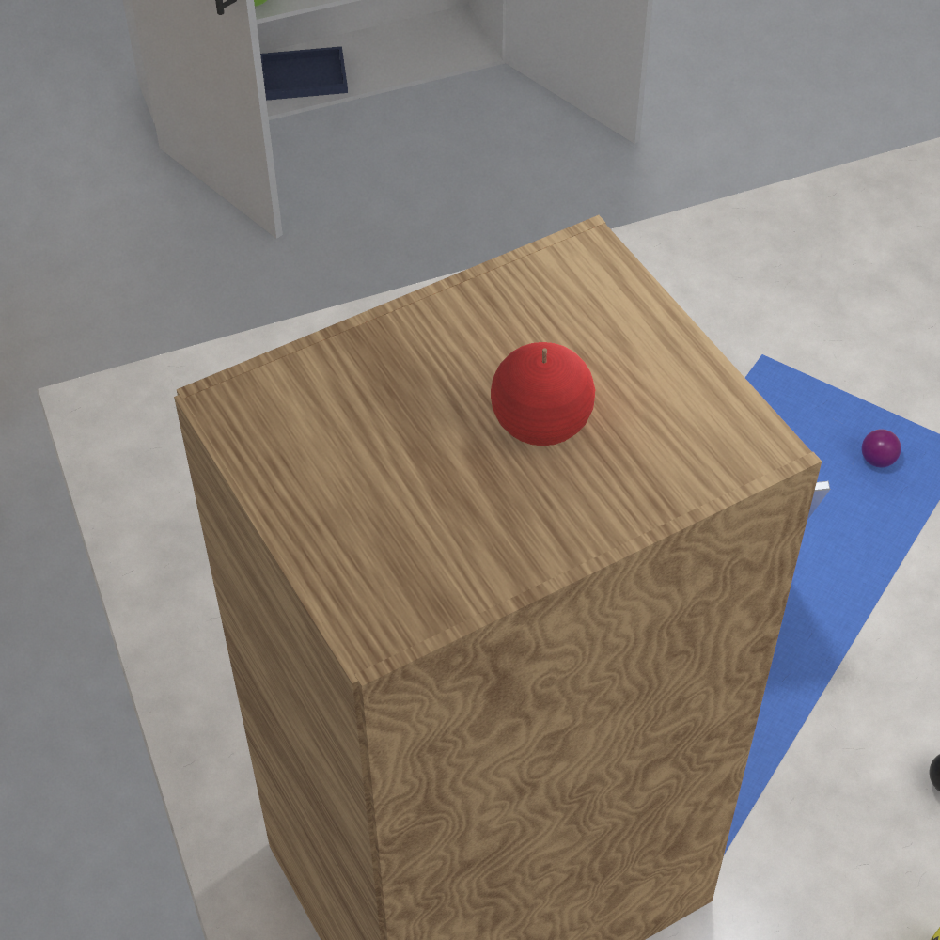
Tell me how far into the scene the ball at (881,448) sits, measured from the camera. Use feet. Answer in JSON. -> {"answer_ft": 5.8}
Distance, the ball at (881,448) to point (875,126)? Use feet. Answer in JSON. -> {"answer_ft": 5.3}
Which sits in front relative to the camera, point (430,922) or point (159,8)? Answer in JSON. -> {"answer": "point (430,922)"}
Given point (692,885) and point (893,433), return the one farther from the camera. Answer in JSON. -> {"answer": "point (893,433)"}
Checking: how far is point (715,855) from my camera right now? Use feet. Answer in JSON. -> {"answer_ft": 4.6}
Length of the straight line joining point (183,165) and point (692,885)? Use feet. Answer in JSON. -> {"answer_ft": 6.8}
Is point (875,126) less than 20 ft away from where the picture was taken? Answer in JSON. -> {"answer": true}
